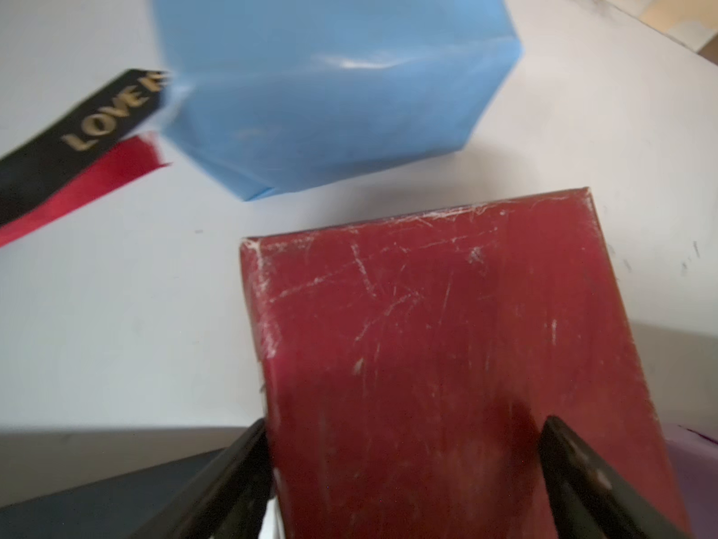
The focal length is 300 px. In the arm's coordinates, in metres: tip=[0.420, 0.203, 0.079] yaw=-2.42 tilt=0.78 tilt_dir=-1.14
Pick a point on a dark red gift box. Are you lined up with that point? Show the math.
Dark red gift box: at (432, 351)
Where the gripper would land, going straight down: (405, 435)
Gap right in the picture ≈ 0.004 m
Gap up in the picture ≈ 0.024 m
Picture right, in the arm's axes = (cos(yaw), sin(yaw)) = (cos(-2.42), sin(-2.42)) = (-0.751, -0.661)
Picture up, in the arm's axes = (-sin(yaw), cos(yaw)) = (0.661, -0.751)
Move = gap right * picture right + gap up * picture up = 0.004 * (-0.751, -0.661) + 0.024 * (0.661, -0.751) = (0.013, -0.021) m
Target = tip + move = (0.420, 0.203) + (0.013, -0.021) = (0.433, 0.182) m
Distance to move = sqrt(0.013^2 + (-0.021)^2) = 0.025 m
Lined up (within 0.02 m)? 0.025 >= 0.02, so no
